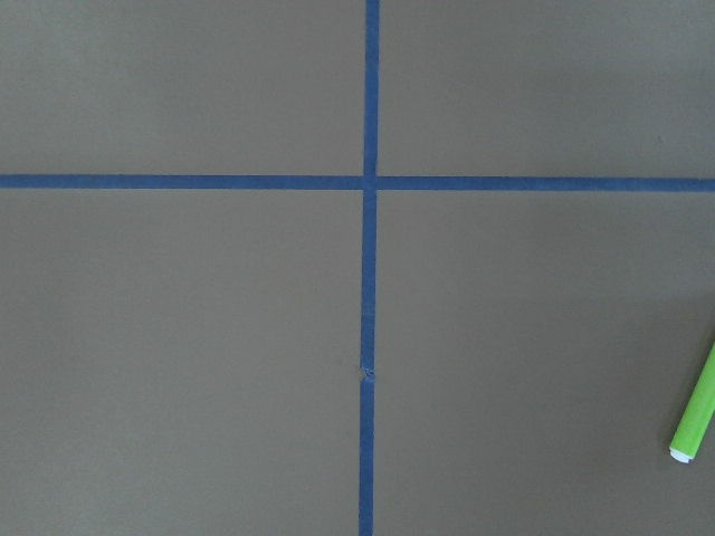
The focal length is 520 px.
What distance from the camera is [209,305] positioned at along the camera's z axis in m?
0.369

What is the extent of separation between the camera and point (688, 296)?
36.9 cm

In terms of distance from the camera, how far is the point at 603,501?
368 millimetres

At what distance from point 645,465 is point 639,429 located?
1.02 inches

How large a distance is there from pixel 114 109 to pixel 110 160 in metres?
0.036

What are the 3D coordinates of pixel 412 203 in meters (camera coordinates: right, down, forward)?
(0.039, -0.048, 0.369)

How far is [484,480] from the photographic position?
368 mm

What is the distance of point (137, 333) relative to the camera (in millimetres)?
369

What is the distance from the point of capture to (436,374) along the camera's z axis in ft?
1.209

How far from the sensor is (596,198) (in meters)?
0.369

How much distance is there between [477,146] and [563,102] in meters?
0.069

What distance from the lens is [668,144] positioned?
0.370 m

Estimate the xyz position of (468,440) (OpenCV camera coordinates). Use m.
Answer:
(0.078, 0.120, 0.369)

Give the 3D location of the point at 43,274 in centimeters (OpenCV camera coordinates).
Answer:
(-22.4, 0.2, 36.9)

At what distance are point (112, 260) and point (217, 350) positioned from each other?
0.098m

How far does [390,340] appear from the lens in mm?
369

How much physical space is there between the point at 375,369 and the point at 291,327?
67 mm
